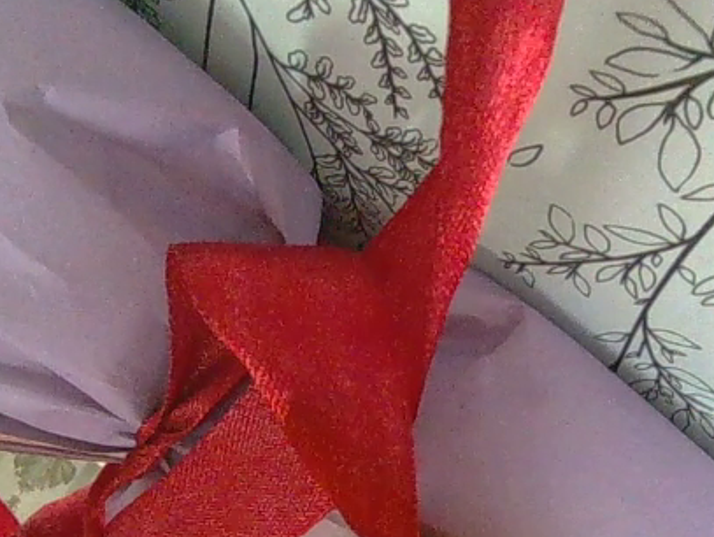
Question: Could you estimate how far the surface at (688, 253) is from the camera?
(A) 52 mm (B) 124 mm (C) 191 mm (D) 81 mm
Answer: (D)

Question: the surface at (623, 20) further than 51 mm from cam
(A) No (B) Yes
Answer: (B)

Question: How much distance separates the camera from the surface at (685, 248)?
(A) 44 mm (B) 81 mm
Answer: (B)

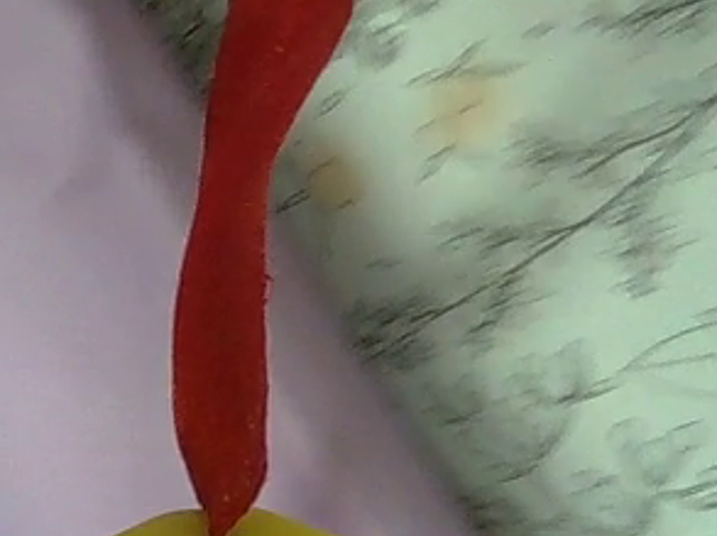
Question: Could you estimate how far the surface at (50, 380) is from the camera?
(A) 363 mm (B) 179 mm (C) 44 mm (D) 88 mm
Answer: (B)

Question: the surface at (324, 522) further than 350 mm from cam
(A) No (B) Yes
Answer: (A)

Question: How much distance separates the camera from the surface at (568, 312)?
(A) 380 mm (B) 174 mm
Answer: (B)

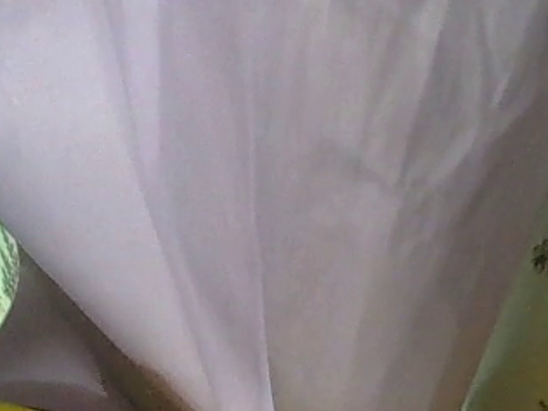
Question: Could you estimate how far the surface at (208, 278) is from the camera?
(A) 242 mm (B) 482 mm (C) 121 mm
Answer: (C)

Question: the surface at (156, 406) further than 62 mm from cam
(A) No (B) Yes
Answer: (B)

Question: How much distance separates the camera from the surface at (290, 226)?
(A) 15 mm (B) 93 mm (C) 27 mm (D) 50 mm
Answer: (B)

